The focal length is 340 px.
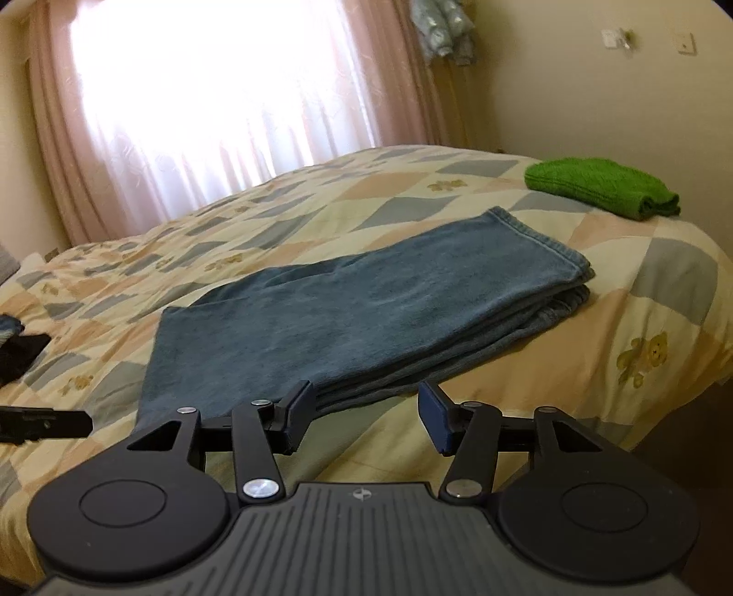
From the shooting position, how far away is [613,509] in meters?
0.042

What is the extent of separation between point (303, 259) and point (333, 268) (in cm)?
13.3

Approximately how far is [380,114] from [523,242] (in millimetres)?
1884

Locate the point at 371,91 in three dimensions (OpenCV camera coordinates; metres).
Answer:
(0.030, -1.325, 1.761)

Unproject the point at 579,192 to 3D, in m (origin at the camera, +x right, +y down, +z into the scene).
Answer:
(0.357, -0.199, 0.468)

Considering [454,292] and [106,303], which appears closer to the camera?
[454,292]

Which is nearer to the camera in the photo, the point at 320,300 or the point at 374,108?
the point at 320,300

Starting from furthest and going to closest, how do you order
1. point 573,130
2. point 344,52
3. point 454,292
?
point 344,52 → point 573,130 → point 454,292

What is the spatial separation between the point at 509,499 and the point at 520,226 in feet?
1.177

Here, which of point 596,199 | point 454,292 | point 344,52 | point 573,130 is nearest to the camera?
point 454,292

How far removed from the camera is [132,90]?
1.342m

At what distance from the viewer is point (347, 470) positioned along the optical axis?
219 mm

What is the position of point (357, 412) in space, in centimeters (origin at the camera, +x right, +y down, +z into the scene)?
(-0.7, 7.4, 24.6)

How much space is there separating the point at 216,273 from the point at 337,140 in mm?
1592

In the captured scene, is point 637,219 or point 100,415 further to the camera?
point 637,219

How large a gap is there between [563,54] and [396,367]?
175.7 centimetres

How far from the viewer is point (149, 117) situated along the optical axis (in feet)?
4.800

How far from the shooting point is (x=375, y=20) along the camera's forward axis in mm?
1501

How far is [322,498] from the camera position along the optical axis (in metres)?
0.055

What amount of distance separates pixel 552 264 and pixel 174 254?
2.998ft

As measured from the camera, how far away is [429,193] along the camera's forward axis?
63.3 centimetres

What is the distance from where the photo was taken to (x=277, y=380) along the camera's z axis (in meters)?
0.271

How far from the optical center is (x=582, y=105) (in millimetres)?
1154
